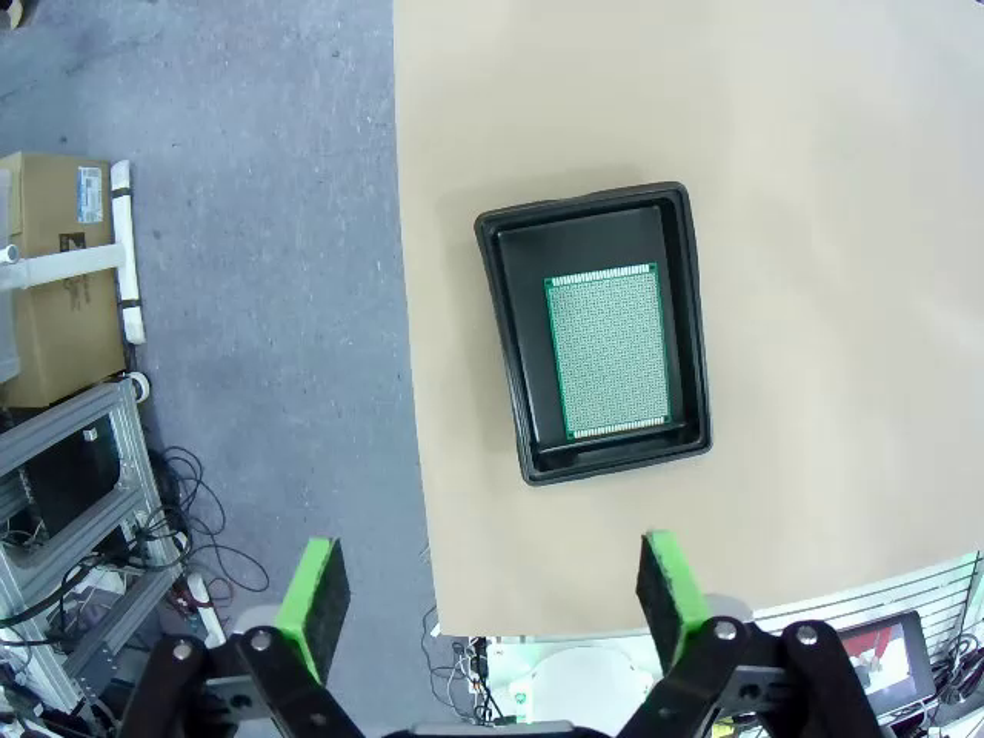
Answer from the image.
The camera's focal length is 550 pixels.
Query: In a horizontally flipped print of this photo, which half, right or left, should you tell a friend to check for the part of the cardboard box at (x=69, y=342)? Format: JSON
Result: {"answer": "right"}
Query: If the gripper is at the image centre, which way, left or right, must it move in the image to reach the cardboard box at (x=69, y=342)? Format: JSON
Result: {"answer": "left"}
